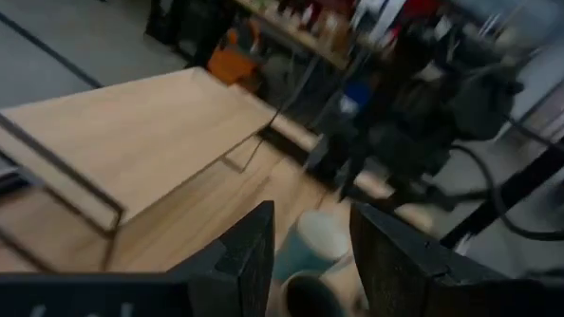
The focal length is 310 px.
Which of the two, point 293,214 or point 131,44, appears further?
point 131,44

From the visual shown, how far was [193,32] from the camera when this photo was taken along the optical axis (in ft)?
9.203

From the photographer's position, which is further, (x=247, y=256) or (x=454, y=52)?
(x=454, y=52)

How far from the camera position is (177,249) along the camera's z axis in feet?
1.571

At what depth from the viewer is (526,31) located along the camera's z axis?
4.263 metres

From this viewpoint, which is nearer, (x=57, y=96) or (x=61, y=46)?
(x=57, y=96)

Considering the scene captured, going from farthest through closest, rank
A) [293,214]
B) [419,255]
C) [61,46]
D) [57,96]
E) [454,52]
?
[61,46] → [57,96] → [293,214] → [454,52] → [419,255]

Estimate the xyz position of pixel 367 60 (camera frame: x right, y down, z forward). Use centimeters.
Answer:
(71.6, -81.7, 255.1)

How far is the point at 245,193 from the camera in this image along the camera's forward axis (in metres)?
0.647

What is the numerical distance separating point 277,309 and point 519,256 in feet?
11.653

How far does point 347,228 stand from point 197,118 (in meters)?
0.426

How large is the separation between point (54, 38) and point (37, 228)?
2.459 meters

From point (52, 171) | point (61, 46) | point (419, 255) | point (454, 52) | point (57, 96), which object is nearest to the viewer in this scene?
point (419, 255)

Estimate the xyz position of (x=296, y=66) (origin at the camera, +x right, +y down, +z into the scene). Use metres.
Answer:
(0.163, -1.007, 3.400)

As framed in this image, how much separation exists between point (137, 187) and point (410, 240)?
337mm

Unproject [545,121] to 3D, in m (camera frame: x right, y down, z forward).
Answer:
(4.135, -0.589, 4.682)

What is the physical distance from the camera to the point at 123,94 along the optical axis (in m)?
0.463

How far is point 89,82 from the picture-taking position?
2.069 m

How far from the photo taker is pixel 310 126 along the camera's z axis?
9.641 feet

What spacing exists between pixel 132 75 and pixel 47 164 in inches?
90.55

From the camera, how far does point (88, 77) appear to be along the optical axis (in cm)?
209.5

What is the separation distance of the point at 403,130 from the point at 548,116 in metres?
5.882

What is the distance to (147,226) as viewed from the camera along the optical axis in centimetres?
48.6
